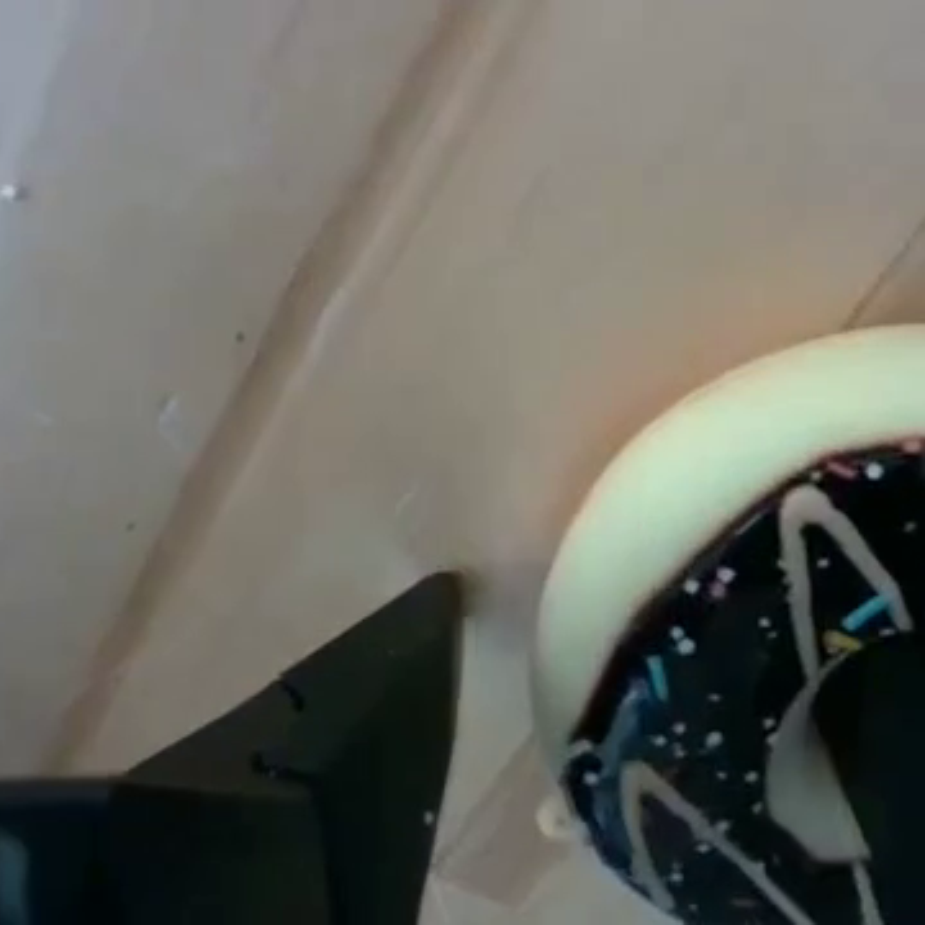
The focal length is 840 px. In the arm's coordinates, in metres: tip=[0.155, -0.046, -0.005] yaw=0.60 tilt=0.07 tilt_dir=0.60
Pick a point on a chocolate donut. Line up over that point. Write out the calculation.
Chocolate donut: at (908, 605)
Going straight down, the gripper lands at: (644, 617)
Error right in the image ≈ 0.022 m
Error up in the image ≈ 0.015 m
Image right, in the arm's axes = (cos(yaw), sin(yaw)) = (cos(0.60), sin(0.60)) = (0.825, 0.565)
Image up, in the arm's axes = (-sin(yaw), cos(yaw)) = (-0.565, 0.825)
Move = error right · image right + error up · image up = 0.022 · (0.825, 0.565) + 0.015 · (-0.565, 0.825) = (0.010, 0.025) m
Goal = tip + move = (0.155, -0.046) + (0.010, 0.025) = (0.165, -0.021) m
Length of the move = √(0.010² + 0.025²) = 0.027 m
Lined up already (within 0.02 m)? 0.027 ≥ 0.02, so no
